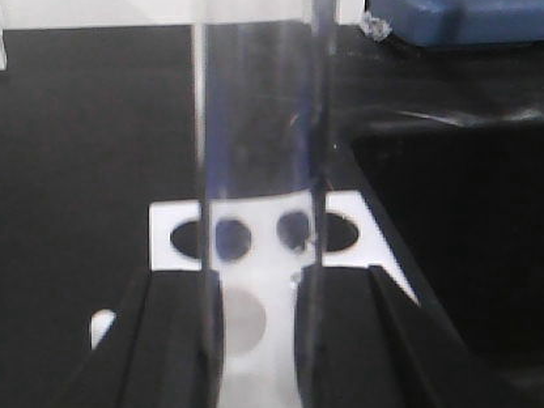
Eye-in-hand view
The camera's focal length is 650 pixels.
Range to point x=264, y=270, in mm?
About 99 millimetres

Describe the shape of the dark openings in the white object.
The openings are round.

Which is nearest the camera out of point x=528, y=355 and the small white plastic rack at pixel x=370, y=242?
The small white plastic rack at pixel x=370, y=242

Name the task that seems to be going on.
Placing a tube in a rack

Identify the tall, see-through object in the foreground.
It is a clear tube, likely a test tube.

